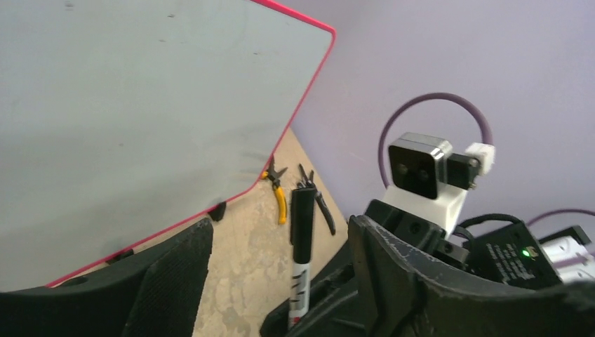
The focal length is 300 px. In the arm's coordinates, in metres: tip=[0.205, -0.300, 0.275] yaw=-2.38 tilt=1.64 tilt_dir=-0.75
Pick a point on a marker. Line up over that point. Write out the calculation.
Marker: pixel (302, 194)
Spot straight below the gripper: (285, 220)
Offset right in the image ≈ -0.004 m
Offset up in the image ≈ 0.005 m
Image right, in the arm's axes = (cos(yaw), sin(yaw)) = (cos(-2.38), sin(-2.38)) = (-0.724, -0.690)
Image up, in the arm's axes = (-sin(yaw), cos(yaw)) = (0.690, -0.724)
Move = offset right * image right + offset up * image up = -0.004 * (-0.724, -0.690) + 0.005 * (0.690, -0.724) = (0.006, -0.001) m
New position = tip + move = (0.205, -0.300) + (0.006, -0.001) = (0.211, -0.301) m
Distance to move = sqrt(0.006^2 + (-0.001)^2) = 0.006 m
Lined up to begin with (within 0.02 m)? 0.006 < 0.02, so yes
